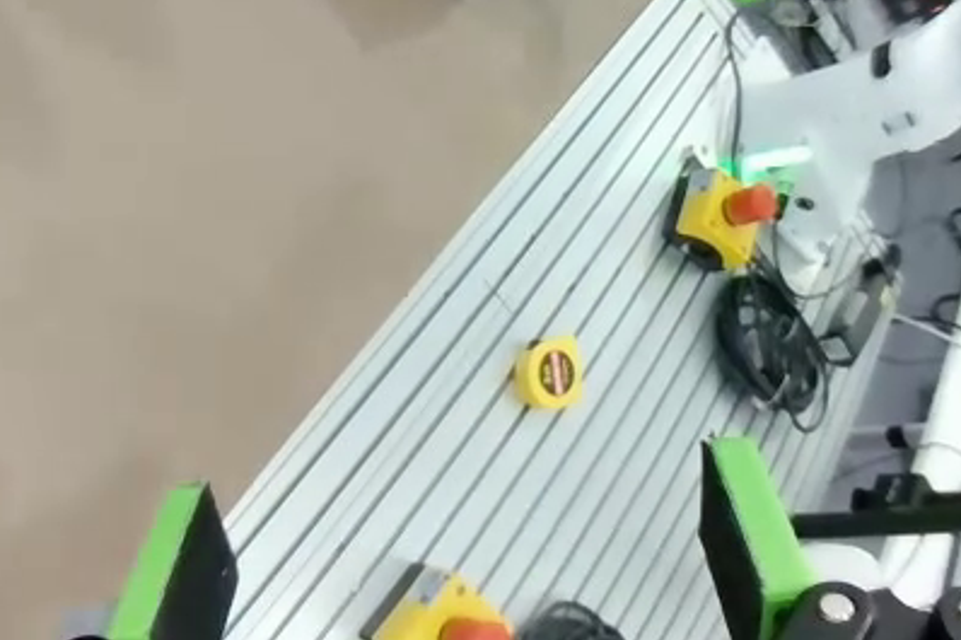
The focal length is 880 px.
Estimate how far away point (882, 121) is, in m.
0.811
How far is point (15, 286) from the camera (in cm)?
39.6
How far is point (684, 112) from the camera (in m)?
0.919
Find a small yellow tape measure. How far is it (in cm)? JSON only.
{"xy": [549, 373], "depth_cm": 72.7}
